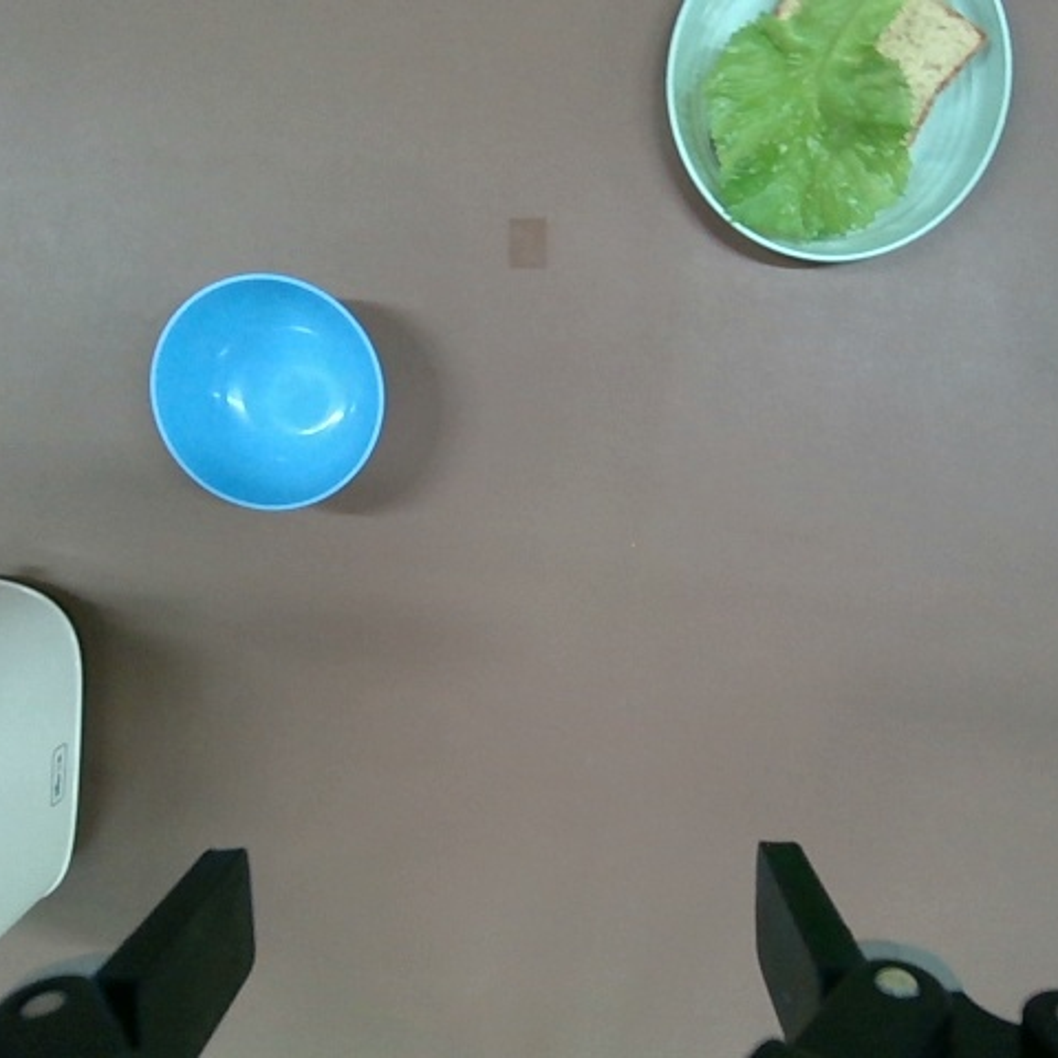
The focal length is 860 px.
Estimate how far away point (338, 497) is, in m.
0.558
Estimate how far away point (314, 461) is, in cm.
53.3
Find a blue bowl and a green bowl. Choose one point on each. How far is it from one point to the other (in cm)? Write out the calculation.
Blue bowl: pixel (270, 380), depth ~ 53.6 cm
Green bowl: pixel (959, 137), depth ~ 50.4 cm
Difference across the image ~ 44.3 cm
Depth difference = 53.6 - 50.4 = 3.2 cm
Straight-line distance = sqrt(difference across the image**2 + depth difference**2) = sqrt(44.3**2 + 3.2**2) = 44.4 cm
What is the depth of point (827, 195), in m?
0.488
